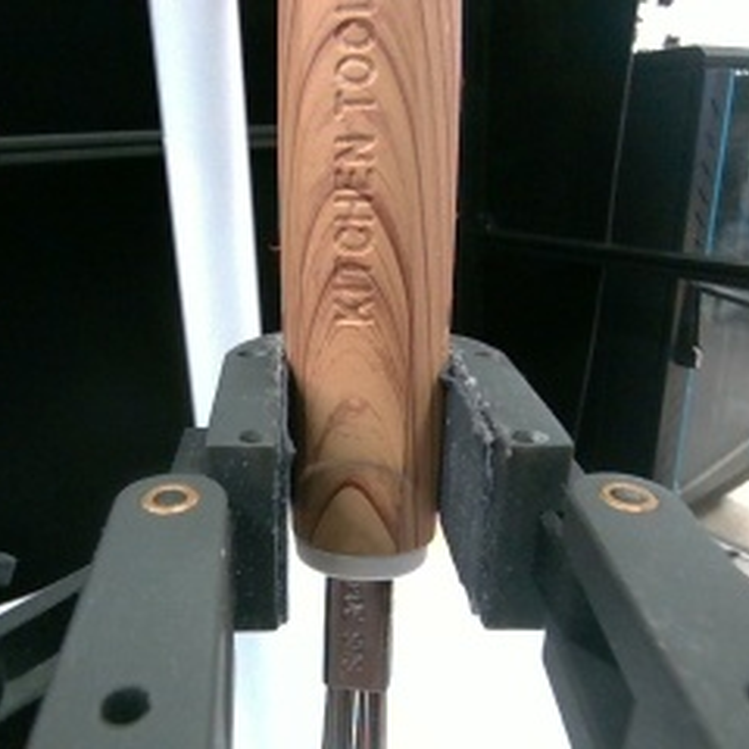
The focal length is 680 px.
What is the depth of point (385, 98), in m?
0.084
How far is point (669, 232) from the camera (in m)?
1.325
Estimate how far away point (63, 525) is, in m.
1.266
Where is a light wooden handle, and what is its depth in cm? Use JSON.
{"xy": [369, 51], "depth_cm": 8.2}
